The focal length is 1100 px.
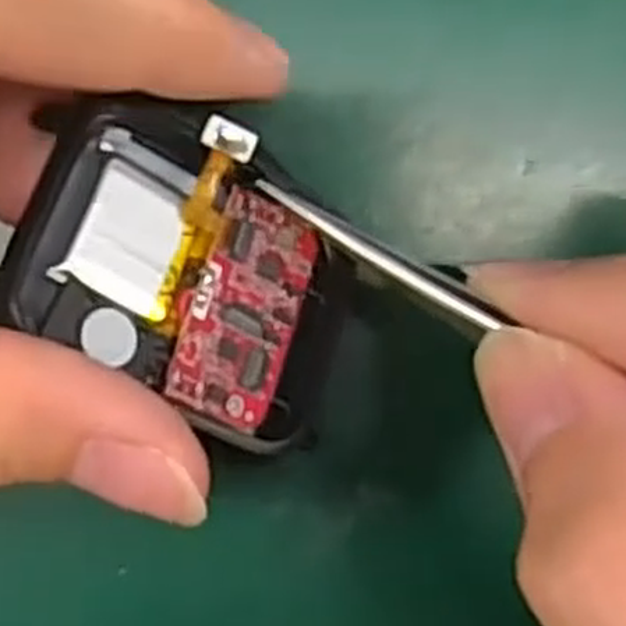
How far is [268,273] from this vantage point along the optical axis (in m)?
0.145

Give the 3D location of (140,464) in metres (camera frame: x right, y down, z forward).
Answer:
(-0.019, 0.017, 0.121)

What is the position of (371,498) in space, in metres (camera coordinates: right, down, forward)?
(0.008, 0.026, 0.158)

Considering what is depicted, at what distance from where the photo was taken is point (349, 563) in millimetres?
159

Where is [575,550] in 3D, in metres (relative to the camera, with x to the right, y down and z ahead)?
(0.027, 0.024, 0.114)

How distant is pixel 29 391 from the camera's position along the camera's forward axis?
0.374 ft

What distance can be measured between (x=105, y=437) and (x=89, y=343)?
14 millimetres

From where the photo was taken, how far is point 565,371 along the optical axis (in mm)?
127

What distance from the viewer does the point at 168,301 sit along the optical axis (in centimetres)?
13.7

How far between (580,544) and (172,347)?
0.175 ft

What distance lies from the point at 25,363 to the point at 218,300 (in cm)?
3.2

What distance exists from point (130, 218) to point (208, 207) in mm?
11

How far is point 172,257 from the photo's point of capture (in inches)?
5.45

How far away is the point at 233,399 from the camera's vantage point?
139 mm

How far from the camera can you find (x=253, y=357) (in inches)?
5.54

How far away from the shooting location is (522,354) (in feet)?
0.429
